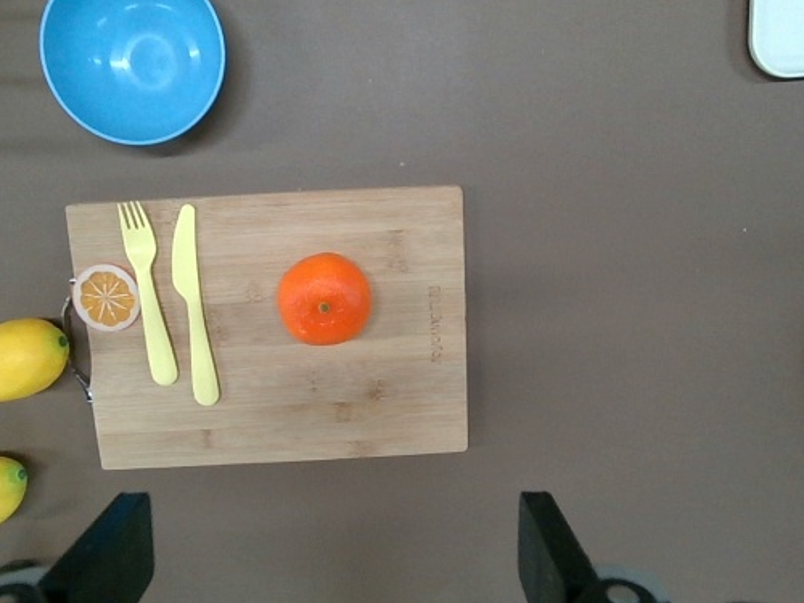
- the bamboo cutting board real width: 32.2cm.
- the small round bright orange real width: 7.3cm.
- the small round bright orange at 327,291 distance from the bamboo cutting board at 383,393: 12.6cm.
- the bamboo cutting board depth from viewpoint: 54.9cm.
